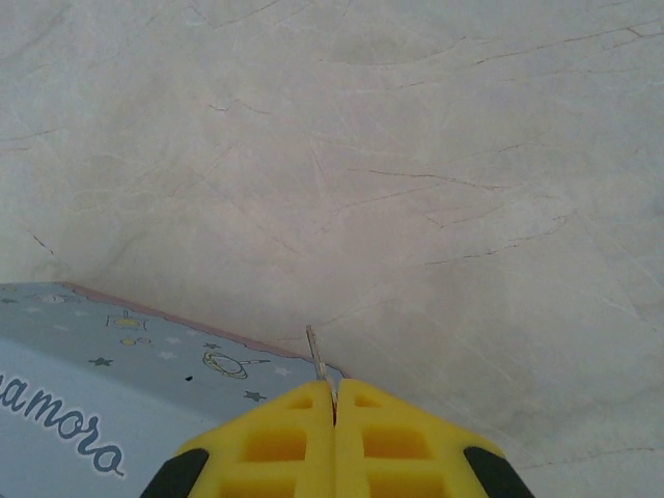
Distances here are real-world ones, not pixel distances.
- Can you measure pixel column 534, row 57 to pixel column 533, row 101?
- around 16 mm
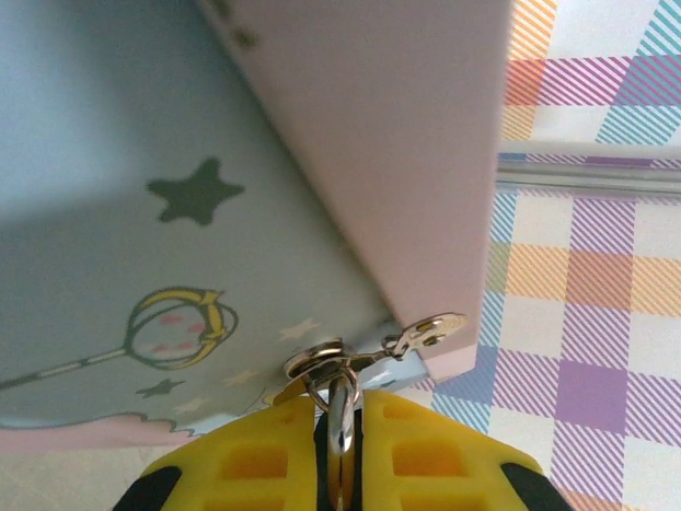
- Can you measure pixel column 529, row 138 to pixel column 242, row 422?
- around 694 mm
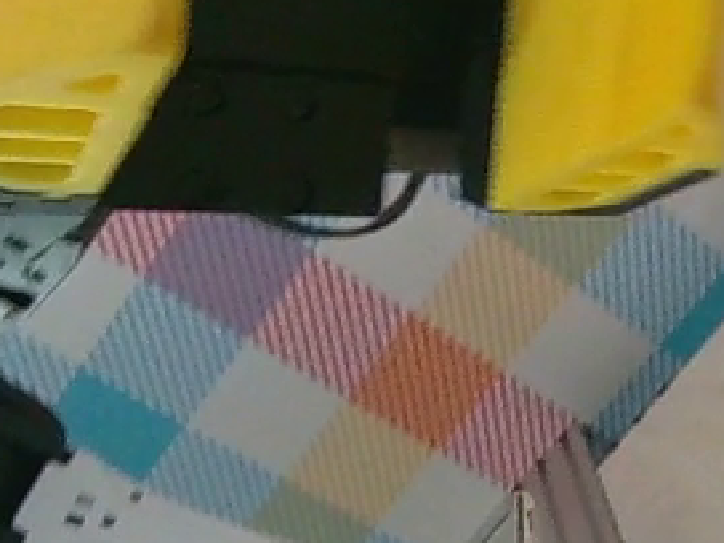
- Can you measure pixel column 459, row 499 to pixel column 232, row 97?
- around 708 mm
